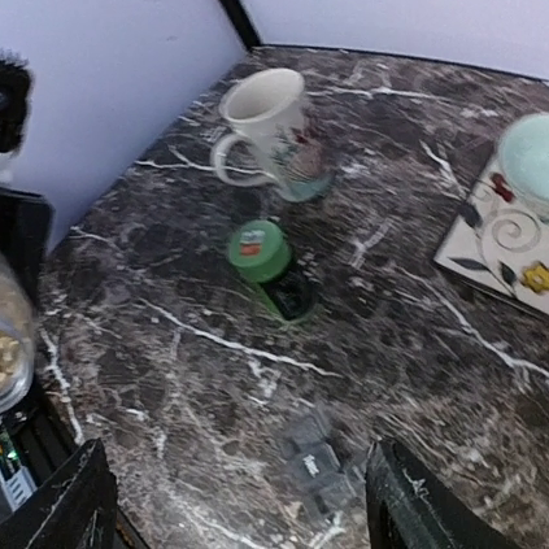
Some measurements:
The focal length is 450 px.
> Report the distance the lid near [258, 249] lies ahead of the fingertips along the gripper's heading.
0.27 meters
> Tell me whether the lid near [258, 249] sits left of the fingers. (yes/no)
no
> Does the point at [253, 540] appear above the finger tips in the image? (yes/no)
no
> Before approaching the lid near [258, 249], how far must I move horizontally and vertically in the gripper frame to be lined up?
0.01 meters to the right; 0.08 meters down
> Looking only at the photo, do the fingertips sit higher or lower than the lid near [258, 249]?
lower
